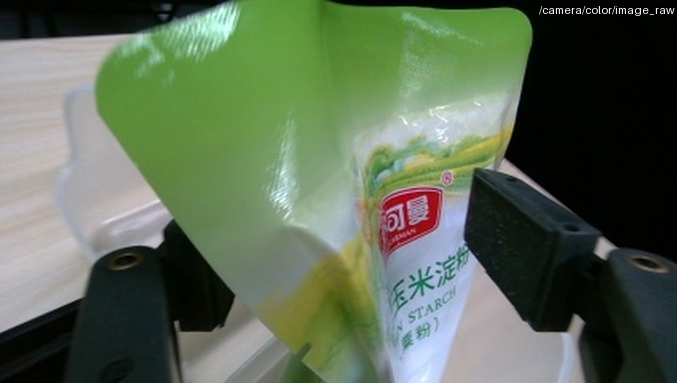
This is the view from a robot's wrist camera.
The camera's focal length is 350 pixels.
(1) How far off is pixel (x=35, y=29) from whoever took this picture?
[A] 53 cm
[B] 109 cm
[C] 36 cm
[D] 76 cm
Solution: B
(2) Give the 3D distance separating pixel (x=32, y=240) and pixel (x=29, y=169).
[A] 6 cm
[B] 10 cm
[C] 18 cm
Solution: A
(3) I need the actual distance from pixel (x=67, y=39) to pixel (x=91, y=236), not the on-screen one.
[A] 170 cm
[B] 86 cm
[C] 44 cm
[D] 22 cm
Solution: D
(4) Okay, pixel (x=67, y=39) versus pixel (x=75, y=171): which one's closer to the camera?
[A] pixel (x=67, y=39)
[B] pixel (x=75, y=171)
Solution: B
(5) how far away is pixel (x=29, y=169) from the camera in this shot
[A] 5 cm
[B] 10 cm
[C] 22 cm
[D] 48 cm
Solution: C
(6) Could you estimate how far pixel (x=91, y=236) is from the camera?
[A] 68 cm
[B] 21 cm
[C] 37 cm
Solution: B
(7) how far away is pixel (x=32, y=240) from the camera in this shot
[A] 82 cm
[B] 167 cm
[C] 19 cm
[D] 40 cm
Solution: C
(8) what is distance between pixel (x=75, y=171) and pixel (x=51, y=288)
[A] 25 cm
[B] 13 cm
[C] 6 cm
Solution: C
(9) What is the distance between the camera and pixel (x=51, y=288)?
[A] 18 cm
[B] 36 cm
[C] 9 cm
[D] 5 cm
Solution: A
